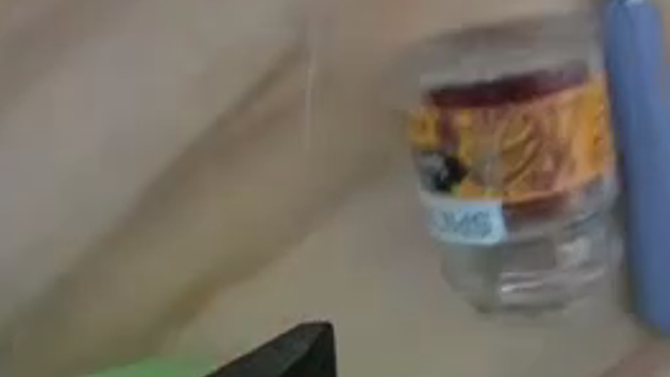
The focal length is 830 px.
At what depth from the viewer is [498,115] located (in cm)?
15.3

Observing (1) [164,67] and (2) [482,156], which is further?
(1) [164,67]

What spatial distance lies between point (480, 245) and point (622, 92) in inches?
2.23

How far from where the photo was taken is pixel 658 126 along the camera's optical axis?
0.188m

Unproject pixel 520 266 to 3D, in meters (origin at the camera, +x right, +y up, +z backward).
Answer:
(0.038, -0.016, -0.166)

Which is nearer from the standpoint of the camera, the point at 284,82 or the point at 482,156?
the point at 482,156

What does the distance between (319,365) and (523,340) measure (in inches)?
4.83

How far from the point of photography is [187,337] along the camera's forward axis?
20.6 centimetres

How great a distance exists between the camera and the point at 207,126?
19.1 cm

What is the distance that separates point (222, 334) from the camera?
20.6 cm

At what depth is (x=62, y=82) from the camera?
0.614 feet

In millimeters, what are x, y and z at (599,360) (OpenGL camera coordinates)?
(71, -47, -214)

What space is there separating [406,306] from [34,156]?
0.089 meters

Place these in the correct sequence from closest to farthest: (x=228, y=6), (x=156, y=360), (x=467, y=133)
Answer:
1. (x=467, y=133)
2. (x=228, y=6)
3. (x=156, y=360)

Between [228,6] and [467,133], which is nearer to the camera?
[467,133]

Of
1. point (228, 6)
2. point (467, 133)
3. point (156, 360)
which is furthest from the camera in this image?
point (156, 360)

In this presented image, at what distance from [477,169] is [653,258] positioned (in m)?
0.069

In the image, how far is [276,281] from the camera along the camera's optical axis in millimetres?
203

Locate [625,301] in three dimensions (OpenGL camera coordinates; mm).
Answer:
(77, -30, -209)

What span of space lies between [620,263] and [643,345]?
2.7cm

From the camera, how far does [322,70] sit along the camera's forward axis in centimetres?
18.8

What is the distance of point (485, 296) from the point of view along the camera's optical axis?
0.174 meters
